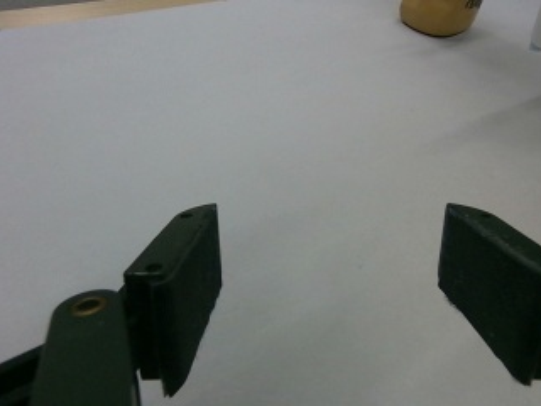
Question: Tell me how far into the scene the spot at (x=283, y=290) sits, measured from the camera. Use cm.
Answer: about 16.5 cm

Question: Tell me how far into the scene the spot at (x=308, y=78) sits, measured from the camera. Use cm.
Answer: about 29.0 cm

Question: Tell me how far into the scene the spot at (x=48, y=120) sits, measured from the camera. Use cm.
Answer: about 23.8 cm

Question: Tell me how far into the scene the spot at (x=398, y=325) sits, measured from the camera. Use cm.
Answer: about 15.5 cm

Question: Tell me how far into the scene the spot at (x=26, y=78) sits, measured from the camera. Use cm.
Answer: about 26.8 cm

